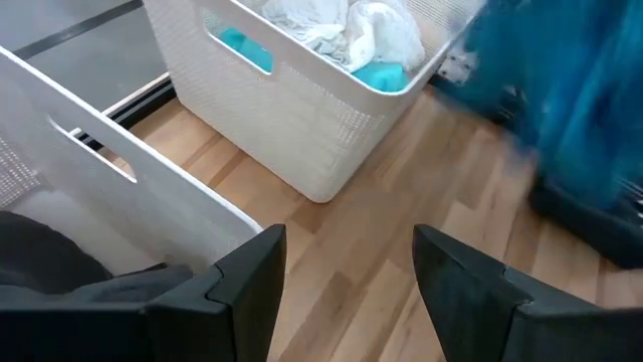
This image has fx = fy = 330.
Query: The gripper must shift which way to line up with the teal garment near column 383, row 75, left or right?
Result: Right!
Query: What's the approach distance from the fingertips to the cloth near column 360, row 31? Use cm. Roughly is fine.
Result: 35 centimetres forward.
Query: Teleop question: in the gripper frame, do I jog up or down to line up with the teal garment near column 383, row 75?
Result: It's up in the gripper's frame.
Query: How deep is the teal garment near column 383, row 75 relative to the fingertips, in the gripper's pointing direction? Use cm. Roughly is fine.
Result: Roughly 34 centimetres ahead of the tips.
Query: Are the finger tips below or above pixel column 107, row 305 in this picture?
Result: In the picture, the finger tips are above pixel column 107, row 305.
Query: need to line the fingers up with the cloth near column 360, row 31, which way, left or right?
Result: Looks like right.
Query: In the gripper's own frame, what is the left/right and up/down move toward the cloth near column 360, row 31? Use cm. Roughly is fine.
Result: Shift 3 centimetres right and 10 centimetres up.
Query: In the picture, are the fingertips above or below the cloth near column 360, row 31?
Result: In the picture, the fingertips are below the cloth near column 360, row 31.
